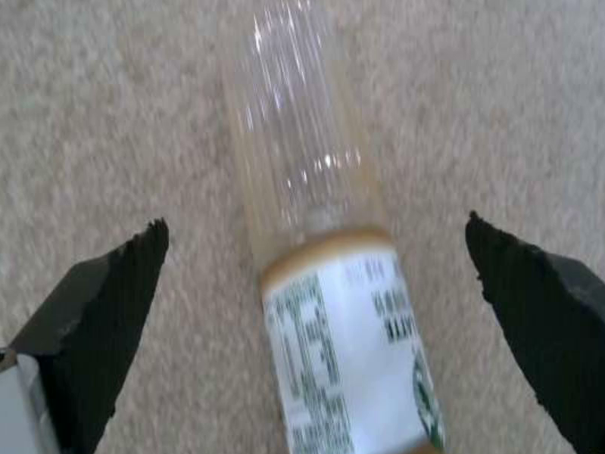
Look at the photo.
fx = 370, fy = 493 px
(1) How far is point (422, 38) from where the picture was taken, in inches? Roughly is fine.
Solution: 9 inches
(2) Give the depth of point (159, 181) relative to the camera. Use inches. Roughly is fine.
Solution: 7 inches
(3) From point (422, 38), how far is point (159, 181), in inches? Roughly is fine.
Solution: 7 inches
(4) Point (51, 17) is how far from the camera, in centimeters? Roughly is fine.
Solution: 19 centimeters
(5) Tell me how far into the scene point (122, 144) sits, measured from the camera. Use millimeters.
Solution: 181 millimeters
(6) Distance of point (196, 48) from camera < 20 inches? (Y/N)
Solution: Y
